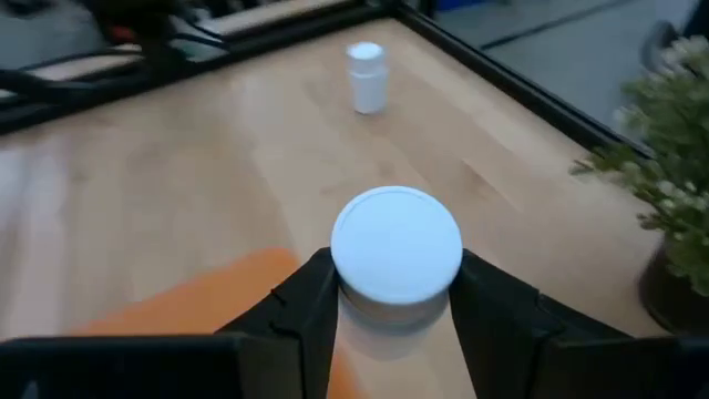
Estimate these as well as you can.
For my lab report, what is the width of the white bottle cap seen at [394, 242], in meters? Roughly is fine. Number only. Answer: 0.03
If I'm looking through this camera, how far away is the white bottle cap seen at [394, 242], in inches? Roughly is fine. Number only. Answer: 4
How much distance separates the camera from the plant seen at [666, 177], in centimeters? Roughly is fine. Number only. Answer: 15
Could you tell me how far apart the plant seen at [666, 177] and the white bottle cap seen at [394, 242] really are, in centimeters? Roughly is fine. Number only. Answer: 14
